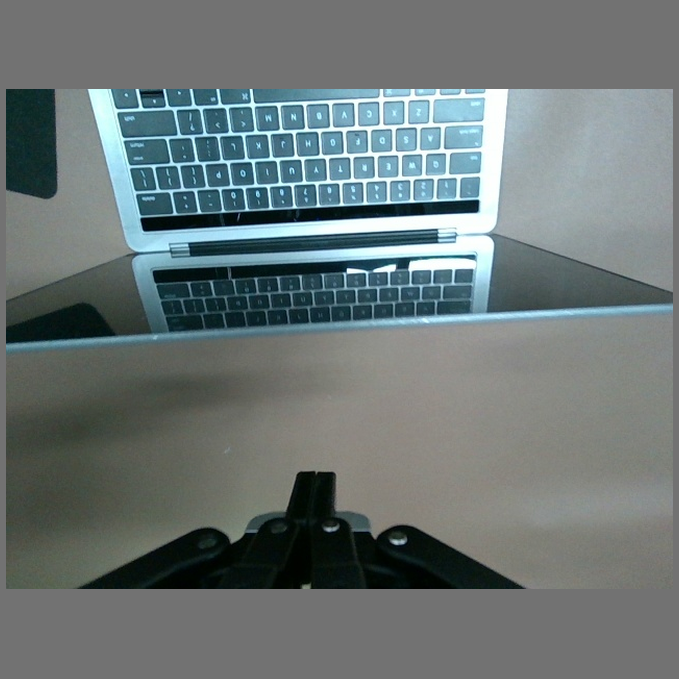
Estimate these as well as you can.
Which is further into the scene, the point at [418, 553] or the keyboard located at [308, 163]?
the keyboard located at [308, 163]
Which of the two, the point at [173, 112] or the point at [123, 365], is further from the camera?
the point at [123, 365]
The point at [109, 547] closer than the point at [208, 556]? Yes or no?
no
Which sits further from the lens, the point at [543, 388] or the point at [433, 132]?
the point at [543, 388]
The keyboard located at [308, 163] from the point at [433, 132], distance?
9.8 cm
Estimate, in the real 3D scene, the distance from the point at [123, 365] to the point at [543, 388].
40.2 cm
